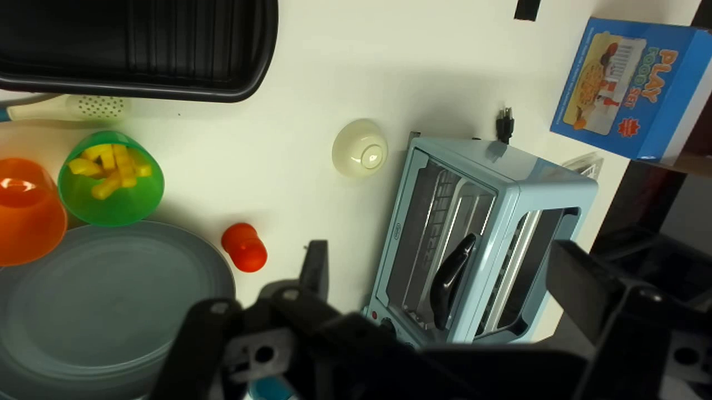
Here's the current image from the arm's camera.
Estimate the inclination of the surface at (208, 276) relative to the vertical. approx. 57 degrees
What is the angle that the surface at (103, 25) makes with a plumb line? approx. 89 degrees
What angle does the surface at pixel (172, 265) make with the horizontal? approx. 6 degrees
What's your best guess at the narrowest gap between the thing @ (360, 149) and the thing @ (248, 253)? approx. 0.13 m
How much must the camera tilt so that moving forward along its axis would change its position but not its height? approx. 49 degrees
